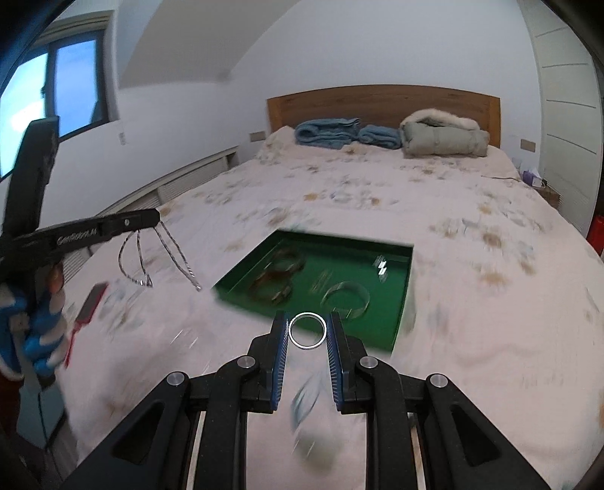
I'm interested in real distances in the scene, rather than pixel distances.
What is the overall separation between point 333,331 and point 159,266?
58.4 cm

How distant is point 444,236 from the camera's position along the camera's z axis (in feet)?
1.506

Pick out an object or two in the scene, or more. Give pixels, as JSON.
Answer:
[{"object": "ring", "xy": [308, 331]}]

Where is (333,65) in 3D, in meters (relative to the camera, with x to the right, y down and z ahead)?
(0.198, -1.462, 1.325)

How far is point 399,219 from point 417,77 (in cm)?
144.6

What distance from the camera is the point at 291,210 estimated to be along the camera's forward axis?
687mm

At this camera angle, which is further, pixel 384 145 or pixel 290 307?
pixel 384 145

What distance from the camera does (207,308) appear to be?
37.8cm

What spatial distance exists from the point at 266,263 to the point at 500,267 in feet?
1.568

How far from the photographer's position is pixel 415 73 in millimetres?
1140

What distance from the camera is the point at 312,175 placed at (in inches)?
39.45

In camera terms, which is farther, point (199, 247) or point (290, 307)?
point (199, 247)

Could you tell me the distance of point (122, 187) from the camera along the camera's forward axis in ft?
3.550

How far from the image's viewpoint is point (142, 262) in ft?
1.814

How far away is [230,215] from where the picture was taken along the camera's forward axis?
0.735 m

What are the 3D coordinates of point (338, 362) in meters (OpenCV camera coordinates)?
(0.012, 0.040, 0.082)

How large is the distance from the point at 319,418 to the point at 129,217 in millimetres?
263

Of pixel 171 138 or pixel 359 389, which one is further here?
pixel 171 138
